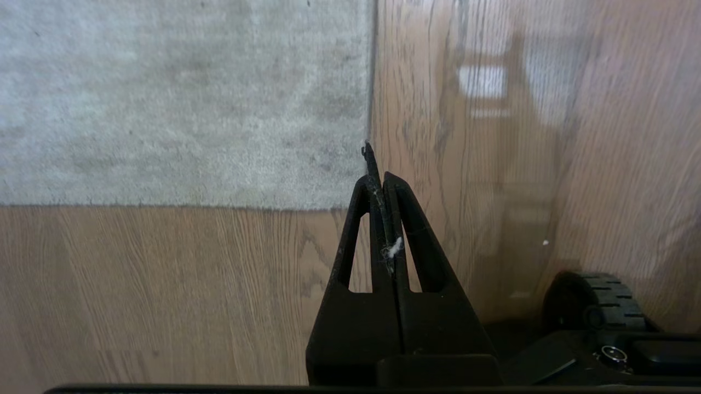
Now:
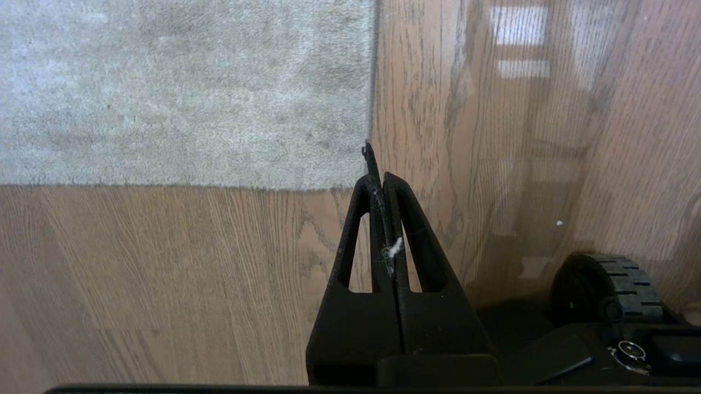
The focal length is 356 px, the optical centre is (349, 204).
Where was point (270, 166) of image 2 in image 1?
[276, 187]
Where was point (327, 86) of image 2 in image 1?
[329, 115]
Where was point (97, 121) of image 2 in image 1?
[118, 145]
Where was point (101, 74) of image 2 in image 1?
[127, 104]
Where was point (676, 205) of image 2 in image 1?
[652, 225]
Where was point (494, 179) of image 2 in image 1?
[483, 201]
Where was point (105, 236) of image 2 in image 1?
[116, 255]
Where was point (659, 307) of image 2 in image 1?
[641, 319]
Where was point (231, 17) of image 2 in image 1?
[245, 55]
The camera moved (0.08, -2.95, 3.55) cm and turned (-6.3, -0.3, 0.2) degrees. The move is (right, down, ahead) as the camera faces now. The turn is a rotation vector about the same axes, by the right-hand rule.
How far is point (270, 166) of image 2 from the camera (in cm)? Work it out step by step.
In image 1: (276, 187)
Lens distortion: small
Without the rotation = (276, 187) rotated by (6.3, 0.3, -0.2) degrees = (277, 148)
Parallax in y = 148 - 166 = -18 px
Pixels from centre = 148 - 204 = -56 px
Depth = (focal length · move down - pixels from centre · move ahead) / parallax = (356 · (-2.95) - (-56) · 3.55) / (-18) = (-1050.2 - (-198.8)) / (-18) = -851.4 / (-18) = 47.3 cm
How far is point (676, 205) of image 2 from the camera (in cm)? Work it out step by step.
In image 1: (652, 225)
Lens distortion: small
Without the rotation = (652, 225) rotated by (6.3, 0.3, -0.2) degrees = (655, 185)
Parallax in x = 655 - 676 = -21 px
Pixels from centre = 655 - 349 = 306 px
Depth = (focal length · move right - pixels from centre · move ahead) / parallax = (356 · 0.08 - 306 · 3.55) / (-21) = (28.48 - 1086.3) / (-21) = -1057.82 / (-21) = 50.4 cm
